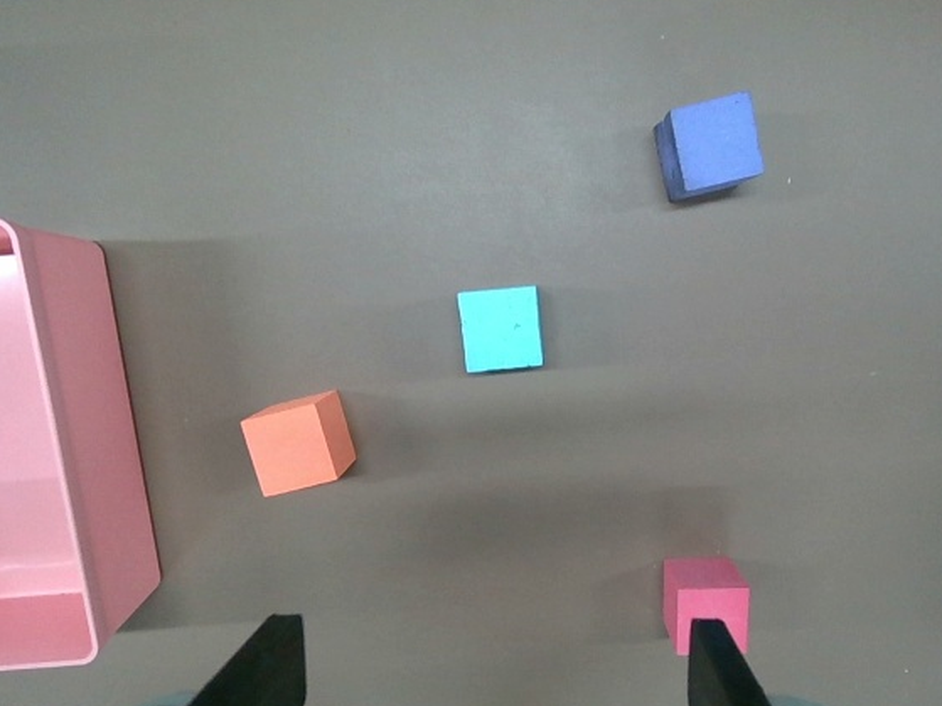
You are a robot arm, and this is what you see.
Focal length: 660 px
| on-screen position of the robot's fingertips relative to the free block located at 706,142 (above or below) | below |
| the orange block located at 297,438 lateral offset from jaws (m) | 0.18 to the left |
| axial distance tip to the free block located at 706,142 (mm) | 319 |
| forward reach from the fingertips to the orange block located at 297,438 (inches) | 13 |
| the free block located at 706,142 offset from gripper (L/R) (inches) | 5 to the right |
